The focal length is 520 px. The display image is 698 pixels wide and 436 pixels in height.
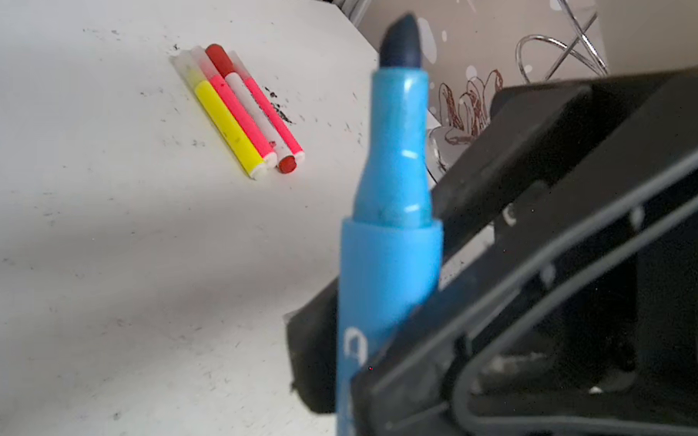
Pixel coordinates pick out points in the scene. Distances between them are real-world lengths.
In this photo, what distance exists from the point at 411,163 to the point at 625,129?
0.127 ft

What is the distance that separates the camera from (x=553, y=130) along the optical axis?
0.104 metres

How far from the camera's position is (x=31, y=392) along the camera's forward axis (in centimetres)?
24.2

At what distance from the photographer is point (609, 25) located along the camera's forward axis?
12.0 cm

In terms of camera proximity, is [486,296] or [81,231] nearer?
[486,296]

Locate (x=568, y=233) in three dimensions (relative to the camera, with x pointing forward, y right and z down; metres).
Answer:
(0.070, 0.030, 0.002)

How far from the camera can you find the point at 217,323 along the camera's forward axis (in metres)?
0.317

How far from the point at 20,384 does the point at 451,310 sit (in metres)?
0.244

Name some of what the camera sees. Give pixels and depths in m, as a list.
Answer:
- uncapped blue pen [387, 275]: 0.071 m

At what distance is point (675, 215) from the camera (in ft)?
0.241

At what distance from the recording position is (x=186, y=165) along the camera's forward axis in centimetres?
39.4

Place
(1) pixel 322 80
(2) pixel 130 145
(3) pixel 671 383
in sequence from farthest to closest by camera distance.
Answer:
(1) pixel 322 80 > (2) pixel 130 145 > (3) pixel 671 383

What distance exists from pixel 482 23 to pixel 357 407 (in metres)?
0.733

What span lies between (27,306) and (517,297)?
0.269m

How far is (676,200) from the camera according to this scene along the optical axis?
0.075 m

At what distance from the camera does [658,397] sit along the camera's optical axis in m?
0.089

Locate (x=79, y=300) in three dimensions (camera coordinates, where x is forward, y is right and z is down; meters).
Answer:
(0.283, -0.142, 0.041)

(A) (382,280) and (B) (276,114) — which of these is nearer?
(A) (382,280)
